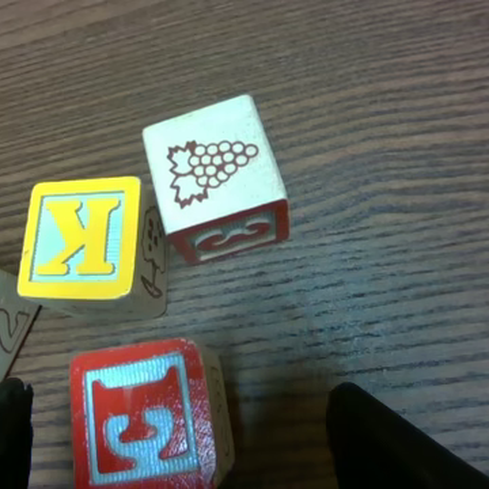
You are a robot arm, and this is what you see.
Q1. If the yellow cube seen at (91, 276) were shoved sideways into the red-faced cube seen at (218, 182), which side of the yellow cube seen at (91, 276) would take the hit, left or right, as the camera sees it?
A: left B: right
A1. B

Q2. If the arm is centered on the yellow cube seen at (91, 276) and needs to be centered on the red-faced cube seen at (218, 182), does it move left or right in the camera view?
A: right B: left
A2. A

